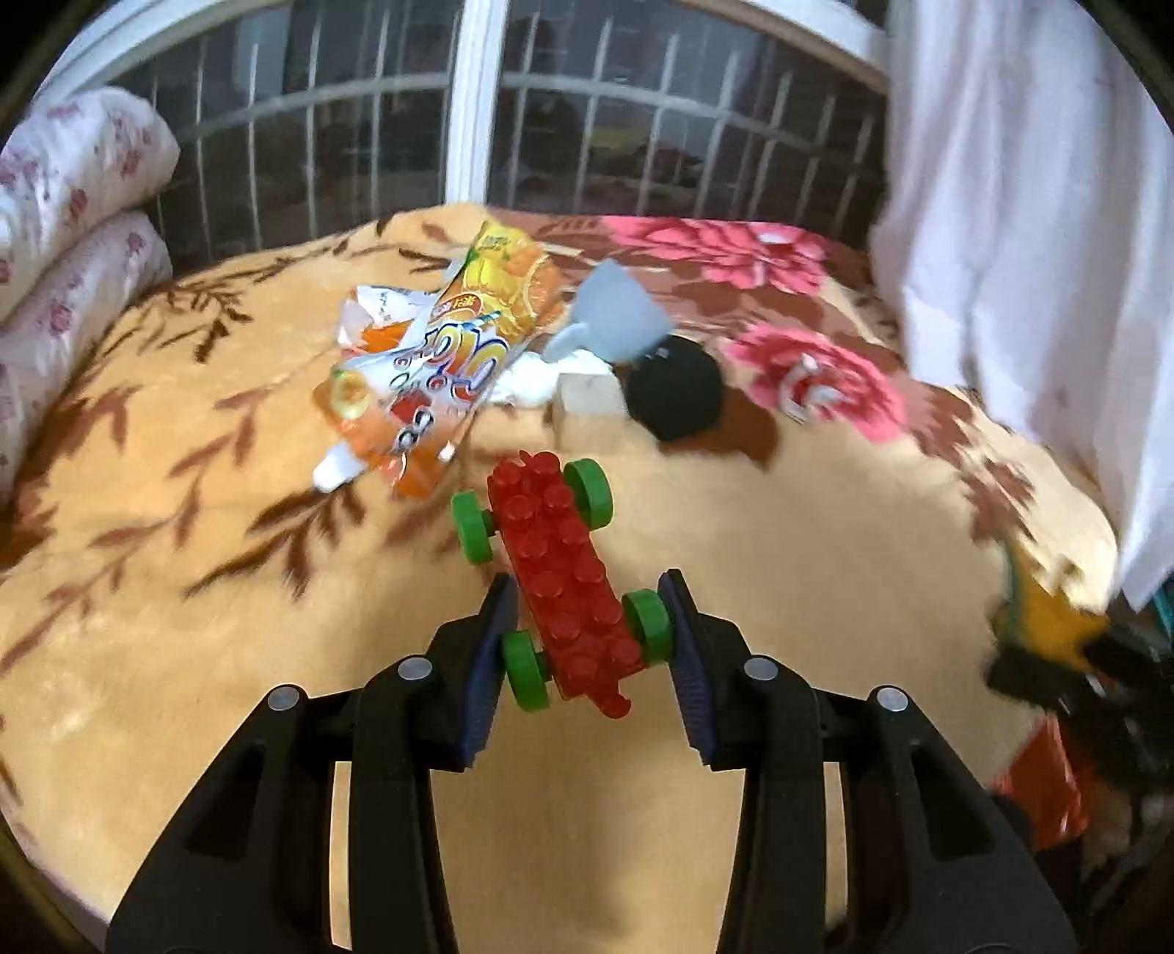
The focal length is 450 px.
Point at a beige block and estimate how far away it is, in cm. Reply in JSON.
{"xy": [588, 401], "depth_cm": 24.3}
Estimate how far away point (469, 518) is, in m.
0.11
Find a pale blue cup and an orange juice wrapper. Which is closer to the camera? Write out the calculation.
Pale blue cup: at (617, 320), depth ~ 25.4 cm
Orange juice wrapper: at (441, 353), depth ~ 19.4 cm
Depths: 19.4 < 25.4
Closer to the camera: orange juice wrapper
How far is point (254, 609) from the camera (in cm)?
14.0
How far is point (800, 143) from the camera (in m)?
0.59
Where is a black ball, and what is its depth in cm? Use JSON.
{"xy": [676, 393], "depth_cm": 26.7}
